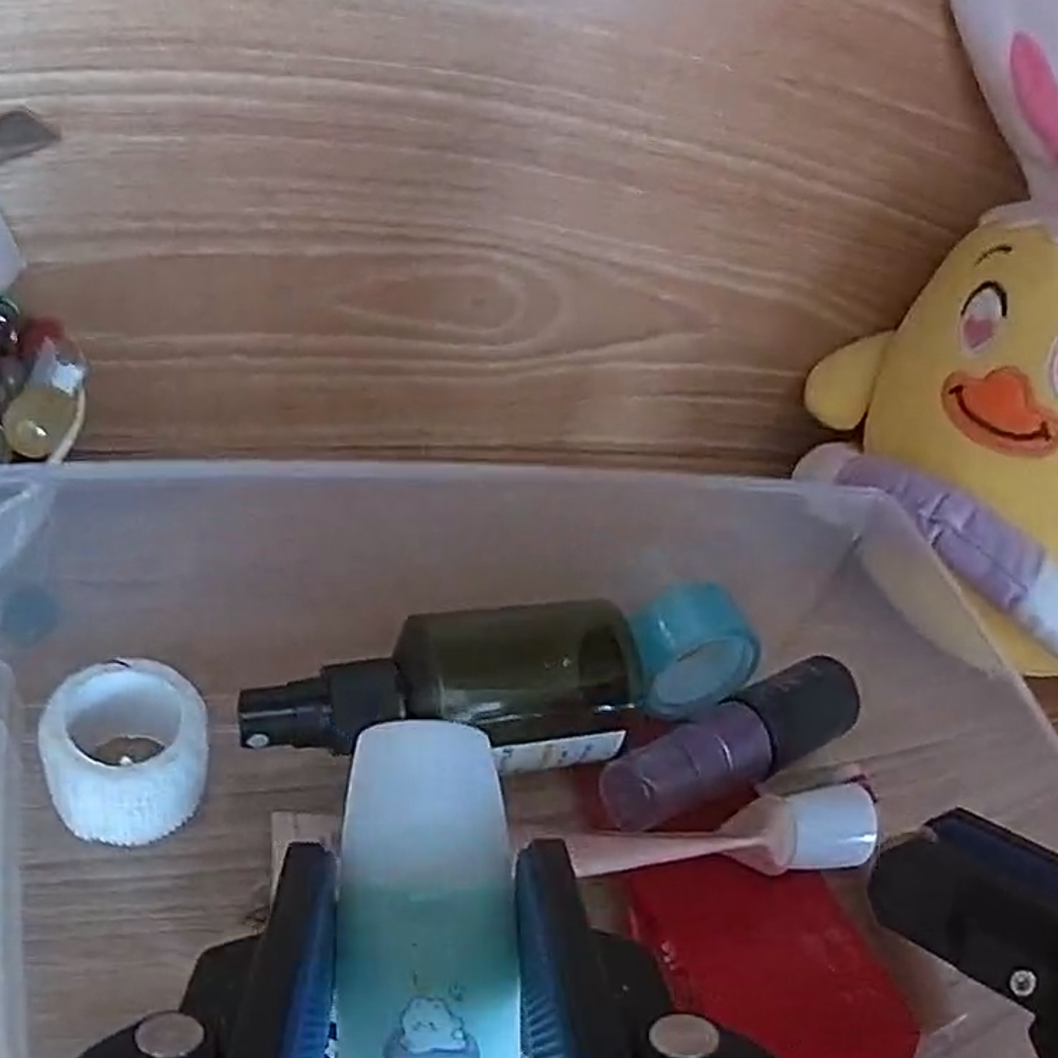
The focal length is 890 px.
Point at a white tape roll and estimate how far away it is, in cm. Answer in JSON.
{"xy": [139, 793], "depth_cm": 18.1}
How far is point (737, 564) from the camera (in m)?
0.238
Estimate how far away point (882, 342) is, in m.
0.322
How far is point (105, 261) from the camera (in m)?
0.238
